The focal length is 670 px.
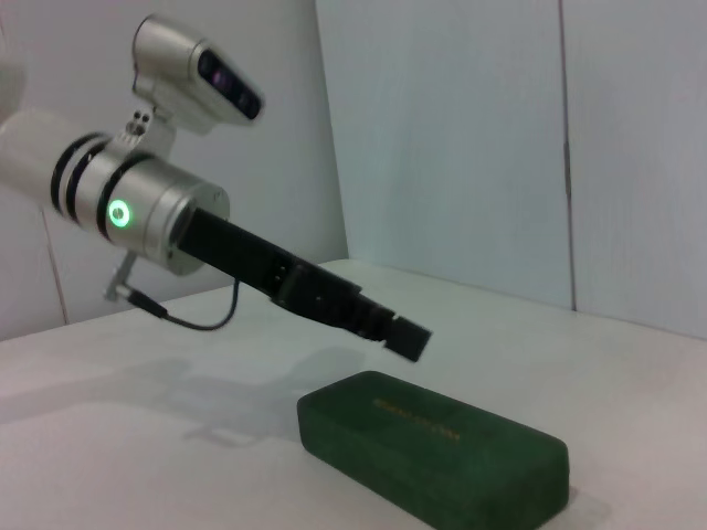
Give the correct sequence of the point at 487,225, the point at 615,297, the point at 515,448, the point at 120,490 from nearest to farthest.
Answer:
the point at 515,448
the point at 120,490
the point at 615,297
the point at 487,225

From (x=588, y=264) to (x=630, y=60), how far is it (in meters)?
0.182

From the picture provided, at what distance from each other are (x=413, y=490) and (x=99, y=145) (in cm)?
24.1

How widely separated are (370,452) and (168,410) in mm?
215

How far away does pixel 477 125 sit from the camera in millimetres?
692

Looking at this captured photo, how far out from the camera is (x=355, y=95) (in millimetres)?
864

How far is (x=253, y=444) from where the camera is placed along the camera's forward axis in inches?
17.84

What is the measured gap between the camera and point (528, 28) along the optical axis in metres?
0.611

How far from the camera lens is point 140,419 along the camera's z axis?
507 mm

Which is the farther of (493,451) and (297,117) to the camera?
(297,117)

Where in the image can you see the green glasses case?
(441, 447)

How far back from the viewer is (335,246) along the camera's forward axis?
3.247 feet

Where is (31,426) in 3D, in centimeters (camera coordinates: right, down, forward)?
(-24.9, 12.1, 51.1)

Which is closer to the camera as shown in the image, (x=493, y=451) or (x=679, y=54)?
(x=493, y=451)

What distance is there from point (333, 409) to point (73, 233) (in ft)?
1.621

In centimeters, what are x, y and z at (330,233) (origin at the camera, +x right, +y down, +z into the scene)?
(-4.4, -4.9, 98.3)

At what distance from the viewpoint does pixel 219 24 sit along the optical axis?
835 mm

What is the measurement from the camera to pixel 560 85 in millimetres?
595
